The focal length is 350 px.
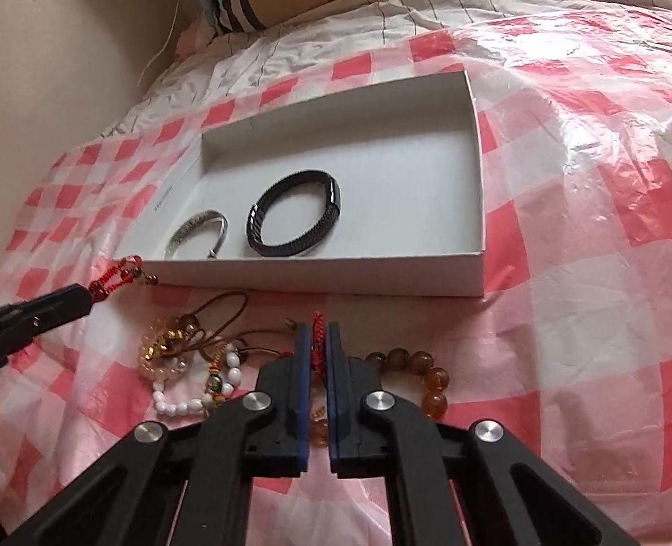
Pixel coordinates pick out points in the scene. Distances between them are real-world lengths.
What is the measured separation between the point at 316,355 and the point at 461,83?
239 mm

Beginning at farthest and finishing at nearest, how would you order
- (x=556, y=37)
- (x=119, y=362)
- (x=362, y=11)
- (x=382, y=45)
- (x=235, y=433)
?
(x=362, y=11) → (x=382, y=45) → (x=556, y=37) → (x=119, y=362) → (x=235, y=433)

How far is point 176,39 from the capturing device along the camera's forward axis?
0.912m

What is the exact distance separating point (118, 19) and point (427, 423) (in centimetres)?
122.4

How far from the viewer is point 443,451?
7.1 centimetres

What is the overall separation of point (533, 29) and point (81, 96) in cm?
101.9

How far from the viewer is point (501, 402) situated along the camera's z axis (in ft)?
0.422

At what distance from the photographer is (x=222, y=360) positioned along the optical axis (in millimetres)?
196

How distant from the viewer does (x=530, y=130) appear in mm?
195

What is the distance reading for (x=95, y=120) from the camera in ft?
2.345

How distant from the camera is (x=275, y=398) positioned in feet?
0.271

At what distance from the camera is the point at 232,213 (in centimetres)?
28.7

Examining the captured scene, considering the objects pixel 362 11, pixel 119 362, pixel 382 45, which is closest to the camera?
pixel 119 362

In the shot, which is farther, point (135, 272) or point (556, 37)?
point (556, 37)

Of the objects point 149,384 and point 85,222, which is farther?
point 85,222

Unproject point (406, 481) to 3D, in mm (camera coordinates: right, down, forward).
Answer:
(14, 40, 56)

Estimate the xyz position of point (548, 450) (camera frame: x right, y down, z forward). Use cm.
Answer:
(8.5, 7.2, 10.5)

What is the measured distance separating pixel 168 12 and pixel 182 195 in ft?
3.483

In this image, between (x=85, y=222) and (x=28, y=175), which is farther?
(x=28, y=175)

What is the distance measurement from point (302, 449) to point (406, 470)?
24mm

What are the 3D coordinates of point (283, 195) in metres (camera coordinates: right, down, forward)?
(-0.042, -0.062, 0.271)

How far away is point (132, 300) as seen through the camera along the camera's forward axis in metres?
0.270

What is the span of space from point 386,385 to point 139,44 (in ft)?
3.883
